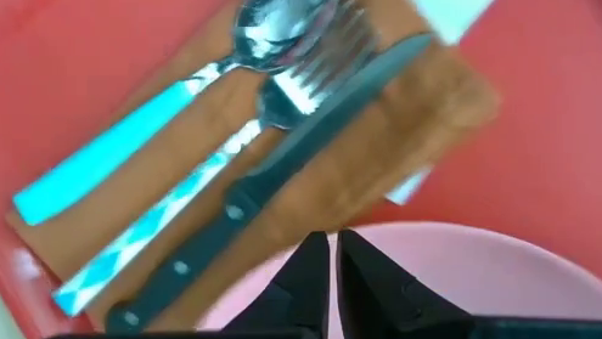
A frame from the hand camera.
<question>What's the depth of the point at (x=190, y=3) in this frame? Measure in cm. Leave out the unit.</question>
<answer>20.1</answer>
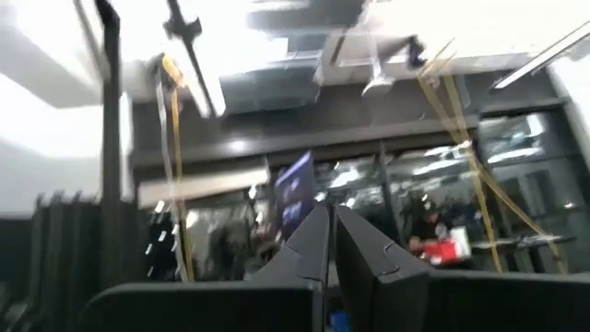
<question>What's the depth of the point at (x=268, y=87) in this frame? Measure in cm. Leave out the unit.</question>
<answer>273.3</answer>
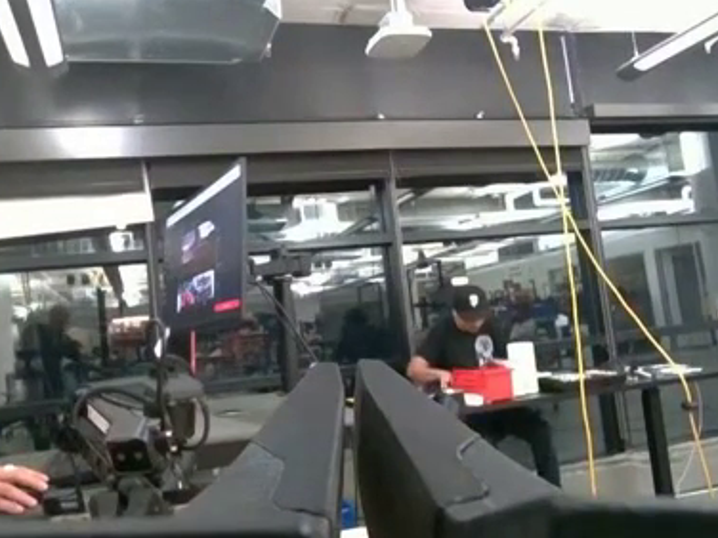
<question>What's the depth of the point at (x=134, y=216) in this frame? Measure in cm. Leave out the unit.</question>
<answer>308.5</answer>
